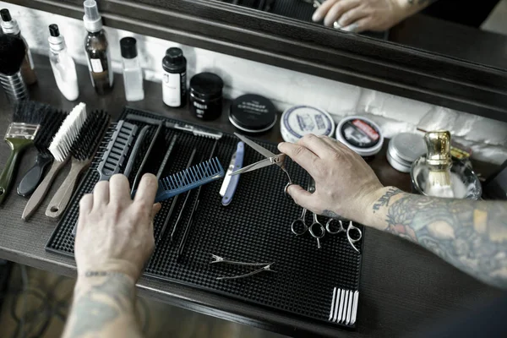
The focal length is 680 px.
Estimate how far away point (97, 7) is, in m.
1.02
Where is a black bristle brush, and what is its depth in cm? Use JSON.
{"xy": [79, 160], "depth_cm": 101.8}
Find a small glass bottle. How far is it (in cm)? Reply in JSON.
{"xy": [62, 64], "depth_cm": 107.0}
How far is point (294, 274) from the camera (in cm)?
95.1
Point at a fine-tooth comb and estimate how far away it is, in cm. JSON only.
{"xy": [189, 179], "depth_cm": 100.1}
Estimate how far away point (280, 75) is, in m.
1.10
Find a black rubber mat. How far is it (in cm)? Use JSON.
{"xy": [239, 235], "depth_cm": 97.8}
